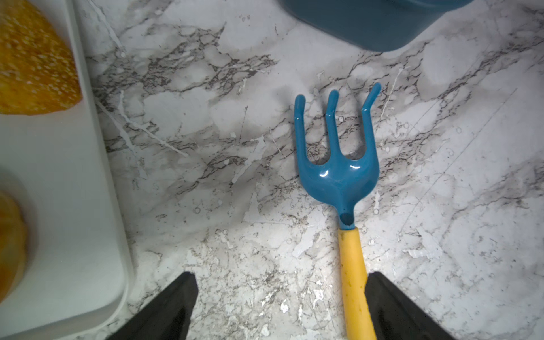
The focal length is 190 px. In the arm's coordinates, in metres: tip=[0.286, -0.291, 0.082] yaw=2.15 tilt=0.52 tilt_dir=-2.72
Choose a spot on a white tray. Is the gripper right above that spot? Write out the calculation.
White tray: pixel (59, 177)
Where the gripper would land: (271, 237)
Gap right in the picture: about -0.175 m
Gap up in the picture: about 0.051 m
Picture right, in the arm's axes = (cos(yaw), sin(yaw)) = (cos(2.15), sin(2.15)) = (-0.547, 0.837)
Picture up, in the arm's axes = (-sin(yaw), cos(yaw)) = (-0.837, -0.547)
Move = gap right * picture right + gap up * picture up = -0.175 * (-0.547, 0.837) + 0.051 * (-0.837, -0.547) = (0.053, -0.174) m
Target = tip + move = (0.286, -0.291) + (0.053, -0.174) = (0.339, -0.465) m
Length of the move = sqrt(0.053^2 + (-0.174)^2) = 0.182 m
Lined up (within 0.02 m)? 0.182 >= 0.02, so no
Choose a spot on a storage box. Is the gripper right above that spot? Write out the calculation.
Storage box: pixel (373, 26)
Where the gripper would land: (271, 237)
Gap right in the picture: about 0.077 m
Gap up in the picture: about 0.155 m
Picture right, in the arm's axes = (cos(yaw), sin(yaw)) = (cos(2.15), sin(2.15)) = (-0.547, 0.837)
Picture up, in the arm's axes = (-sin(yaw), cos(yaw)) = (-0.837, -0.547)
Move = gap right * picture right + gap up * picture up = 0.077 * (-0.547, 0.837) + 0.155 * (-0.837, -0.547) = (-0.172, -0.020) m
Target = tip + move = (0.286, -0.291) + (-0.172, -0.020) = (0.114, -0.311) m
Length of the move = sqrt((-0.172)^2 + (-0.020)^2) = 0.173 m
Lined up (within 0.02 m)? 0.173 >= 0.02, so no
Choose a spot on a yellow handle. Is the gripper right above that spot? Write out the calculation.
Yellow handle: pixel (351, 265)
Where the gripper would land: (271, 237)
Gap right in the picture: about 0.064 m
Gap up in the picture: about -0.017 m
Picture right, in the arm's axes = (cos(yaw), sin(yaw)) = (cos(2.15), sin(2.15)) = (-0.547, 0.837)
Picture up, in the arm's axes = (-sin(yaw), cos(yaw)) = (-0.837, -0.547)
Move = gap right * picture right + gap up * picture up = 0.064 * (-0.547, 0.837) + (-0.017) * (-0.837, -0.547) = (-0.021, 0.063) m
Target = tip + move = (0.286, -0.291) + (-0.021, 0.063) = (0.265, -0.228) m
Length of the move = sqrt((-0.021)^2 + 0.063^2) = 0.066 m
Lined up (within 0.02 m)? 0.066 >= 0.02, so no
